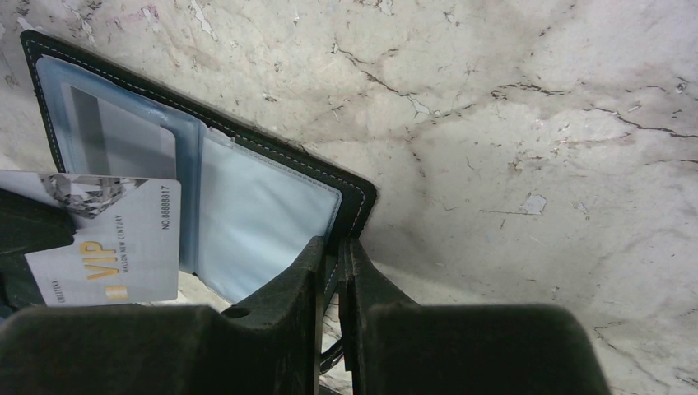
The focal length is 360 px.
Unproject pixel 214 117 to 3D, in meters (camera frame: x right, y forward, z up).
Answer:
(-0.054, 0.139, 0.032)

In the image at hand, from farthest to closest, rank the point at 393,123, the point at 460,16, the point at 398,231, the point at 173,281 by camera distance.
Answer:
1. the point at 173,281
2. the point at 398,231
3. the point at 393,123
4. the point at 460,16

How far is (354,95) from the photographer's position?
0.117 meters

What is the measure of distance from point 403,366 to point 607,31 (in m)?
0.099

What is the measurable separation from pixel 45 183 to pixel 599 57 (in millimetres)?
171

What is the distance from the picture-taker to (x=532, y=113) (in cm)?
10.2

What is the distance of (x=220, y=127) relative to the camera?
0.449 feet

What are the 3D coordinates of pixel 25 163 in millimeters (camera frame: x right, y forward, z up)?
(-187, 203, 21)

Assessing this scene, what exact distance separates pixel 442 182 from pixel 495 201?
1.9 centimetres

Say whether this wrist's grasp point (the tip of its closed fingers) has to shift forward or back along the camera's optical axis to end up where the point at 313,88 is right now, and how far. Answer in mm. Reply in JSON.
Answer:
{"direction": "back", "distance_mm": 28}

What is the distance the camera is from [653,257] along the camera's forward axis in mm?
112

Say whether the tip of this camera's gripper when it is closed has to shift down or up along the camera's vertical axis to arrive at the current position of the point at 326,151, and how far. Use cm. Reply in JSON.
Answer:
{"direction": "up", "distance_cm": 3.6}

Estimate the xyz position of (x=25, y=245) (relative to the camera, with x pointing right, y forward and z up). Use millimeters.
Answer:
(-113, 122, -16)

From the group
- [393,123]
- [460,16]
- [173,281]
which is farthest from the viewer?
[173,281]

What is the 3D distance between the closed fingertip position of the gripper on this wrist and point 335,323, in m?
0.057

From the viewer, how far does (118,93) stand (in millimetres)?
141

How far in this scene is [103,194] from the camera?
0.418 feet

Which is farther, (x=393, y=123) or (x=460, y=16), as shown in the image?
(x=393, y=123)

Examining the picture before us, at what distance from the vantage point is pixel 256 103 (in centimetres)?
13.1

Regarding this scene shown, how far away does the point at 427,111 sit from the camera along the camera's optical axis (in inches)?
4.42

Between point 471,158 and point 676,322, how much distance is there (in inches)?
3.61

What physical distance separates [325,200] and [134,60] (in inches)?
3.69

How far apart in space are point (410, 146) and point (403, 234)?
0.037 m

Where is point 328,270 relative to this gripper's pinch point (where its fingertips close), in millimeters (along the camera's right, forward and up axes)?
(-3, 6, -12)

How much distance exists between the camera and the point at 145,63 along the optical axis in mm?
139

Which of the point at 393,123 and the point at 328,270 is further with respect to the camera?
the point at 328,270

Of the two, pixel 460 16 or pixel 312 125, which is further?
pixel 312 125
